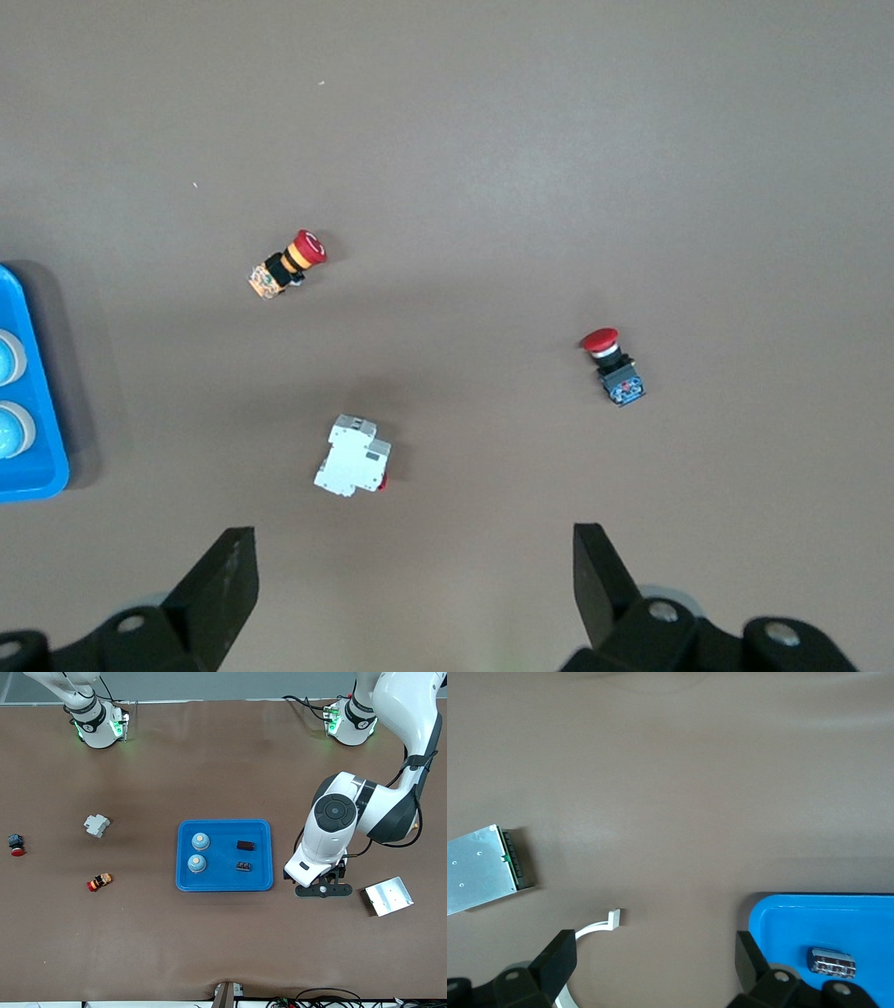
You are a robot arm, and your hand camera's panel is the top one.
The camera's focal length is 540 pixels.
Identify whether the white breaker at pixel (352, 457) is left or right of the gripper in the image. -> Left.
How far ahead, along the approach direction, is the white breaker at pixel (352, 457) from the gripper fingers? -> About 403 mm.
